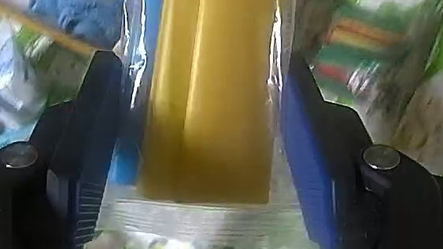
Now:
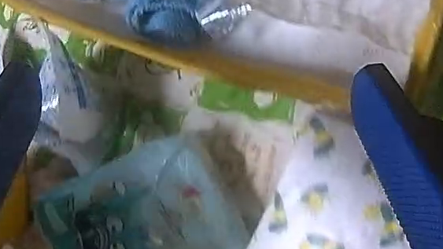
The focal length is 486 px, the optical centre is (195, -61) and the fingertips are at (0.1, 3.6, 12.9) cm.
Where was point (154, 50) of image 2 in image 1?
[83, 45]
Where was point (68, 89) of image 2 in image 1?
[19, 66]
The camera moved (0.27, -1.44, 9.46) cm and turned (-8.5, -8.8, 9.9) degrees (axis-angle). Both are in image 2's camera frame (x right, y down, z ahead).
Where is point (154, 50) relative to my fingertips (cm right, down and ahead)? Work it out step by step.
Same point in image 1: (83, 45)
Lens distortion: small
Without the rotation = (83, 45) rotated by (8.5, 8.8, -9.9) degrees = (174, -19)
Shift in y = -19 - 50 = -69 px
Pixels from centre = -19 - (-61) = 42 px
Depth = (focal length × move down - pixels from centre × move ahead) / shift = (486 × (-1.44) - 42 × 9.46) / (-69) = (-699.84 - 397.32) / (-69) = -1097.16 / (-69) = 15.9 cm
Right of the camera = (x - centre x) × depth / focal length = (154 - 195) × 15.9 / 486 = -1.3 cm
Down from the camera = (y - centre y) × depth / focal length = (50 - (-61)) × 15.9 / 486 = 3.6 cm
Offset = (right, down, depth) - fingertips = (-1.3, 3.6, 15.9) - (0.1, 3.6, 12.9) = (-1.4, 0.0, 3.0) cm
Between the fingers? no
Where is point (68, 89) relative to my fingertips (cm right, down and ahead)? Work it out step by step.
Same point in image 1: (19, 66)
Lens distortion: too large to triangulate
Estimated depth ≈ 18.4 cm
Right of the camera ≈ -5.1 cm
Down from the camera ≈ 6.0 cm
Offset = (right, down, depth) - fingertips = (-5.1, 6.0, 18.4) - (0.1, 3.6, 12.9) = (-5.2, 2.4, 5.5) cm
Between the fingers? no
